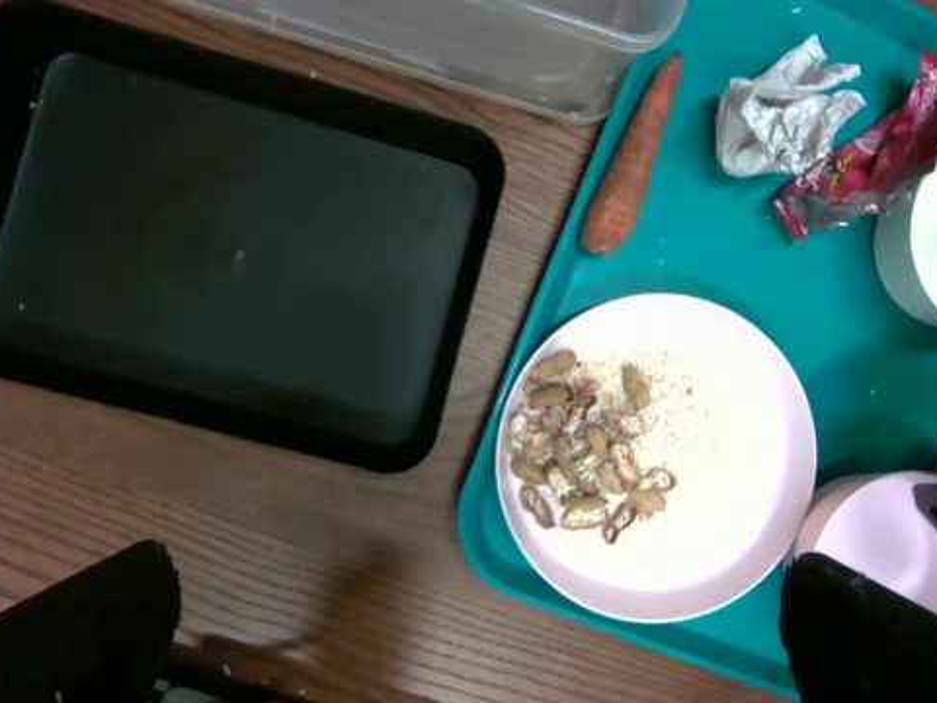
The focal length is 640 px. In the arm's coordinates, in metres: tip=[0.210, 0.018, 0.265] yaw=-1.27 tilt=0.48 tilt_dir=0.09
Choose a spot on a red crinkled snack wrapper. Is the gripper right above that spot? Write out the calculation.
Red crinkled snack wrapper: at (867, 174)
Spot straight below the gripper: (429, 419)
Offset right in the image ≈ 0.254 m
Offset up in the image ≈ 0.145 m
Image right, in the arm's axes = (cos(yaw), sin(yaw)) = (cos(-1.27), sin(-1.27)) = (0.296, -0.955)
Image up, in the arm's axes = (-sin(yaw), cos(yaw)) = (0.955, 0.296)
Move = offset right * image right + offset up * image up = 0.254 * (0.296, -0.955) + 0.145 * (0.955, 0.296) = (0.214, -0.200) m
Target = tip + move = (0.210, 0.018) + (0.214, -0.200) = (0.424, -0.182) m
Length of the move = sqrt(0.214^2 + (-0.200)^2) = 0.293 m
Lined up (within 0.02 m)? 0.293 >= 0.02, so no
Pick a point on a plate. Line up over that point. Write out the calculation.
Plate: at (690, 557)
Spot straight below the gripper: (429, 419)
Offset right in the image ≈ 0.155 m
Offset up in the image ≈ -0.082 m
Image right, in the arm's axes = (cos(yaw), sin(yaw)) = (cos(-1.27), sin(-1.27)) = (0.296, -0.955)
Image up, in the arm's axes = (-sin(yaw), cos(yaw)) = (0.955, 0.296)
Move = offset right * image right + offset up * image up = 0.155 * (0.296, -0.955) + (-0.082) * (0.955, 0.296) = (-0.032, -0.172) m
Target = tip + move = (0.210, 0.018) + (-0.032, -0.172) = (0.178, -0.154) m
Length of the move = sqrt((-0.032)^2 + (-0.172)^2) = 0.175 m
Already lined up (within 0.02 m)? 0.175 >= 0.02, so no
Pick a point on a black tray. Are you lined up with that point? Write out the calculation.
Black tray: at (203, 231)
Spot straight below the gripper: (429, 419)
Offset right in the image ≈ -0.125 m
Offset up in the image ≈ 0.103 m
Image right, in the arm's axes = (cos(yaw), sin(yaw)) = (cos(-1.27), sin(-1.27)) = (0.296, -0.955)
Image up, in the arm's axes = (-sin(yaw), cos(yaw)) = (0.955, 0.296)
Move = offset right * image right + offset up * image up = -0.125 * (0.296, -0.955) + 0.103 * (0.955, 0.296) = (0.061, 0.150) m
Target = tip + move = (0.210, 0.018) + (0.061, 0.150) = (0.271, 0.168) m
Length of the move = sqrt(0.061^2 + 0.150^2) = 0.162 m
Lined up (within 0.02 m)? 0.162 >= 0.02, so no
